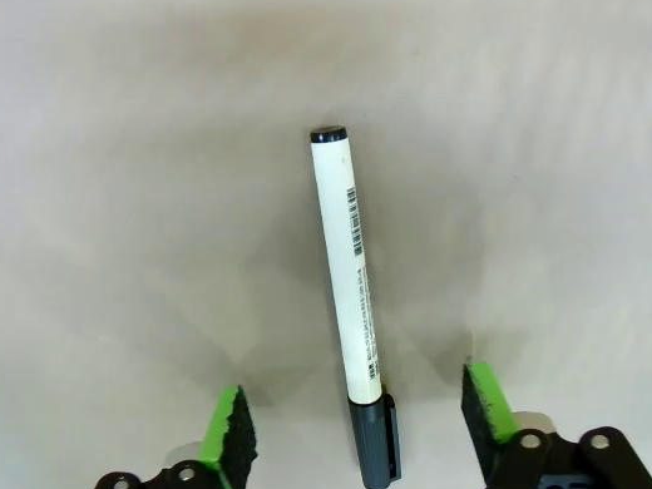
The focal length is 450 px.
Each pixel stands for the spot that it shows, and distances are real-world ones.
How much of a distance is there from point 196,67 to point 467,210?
87 millimetres

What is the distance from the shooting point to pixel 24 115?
116mm

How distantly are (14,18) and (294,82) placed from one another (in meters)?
0.092

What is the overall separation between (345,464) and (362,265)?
93 millimetres

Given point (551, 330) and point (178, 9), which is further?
point (551, 330)

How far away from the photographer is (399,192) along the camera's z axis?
0.127 meters

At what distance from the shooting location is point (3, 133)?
117 millimetres

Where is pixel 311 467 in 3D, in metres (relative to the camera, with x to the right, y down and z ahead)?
(-0.006, 0.092, 0.172)

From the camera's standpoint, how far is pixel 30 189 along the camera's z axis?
0.125 metres

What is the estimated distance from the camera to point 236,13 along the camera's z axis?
0.352ft

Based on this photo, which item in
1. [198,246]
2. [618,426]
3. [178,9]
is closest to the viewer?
[178,9]

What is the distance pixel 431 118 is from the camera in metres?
0.119

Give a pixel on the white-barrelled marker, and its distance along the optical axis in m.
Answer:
(350, 306), 0.137 m

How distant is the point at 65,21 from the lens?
10.5 cm

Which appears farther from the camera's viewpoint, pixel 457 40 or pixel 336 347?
pixel 336 347

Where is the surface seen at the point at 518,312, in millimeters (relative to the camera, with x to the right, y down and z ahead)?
(65, 23, 144)

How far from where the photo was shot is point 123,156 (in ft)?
0.400

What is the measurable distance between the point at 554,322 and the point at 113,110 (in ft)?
0.523
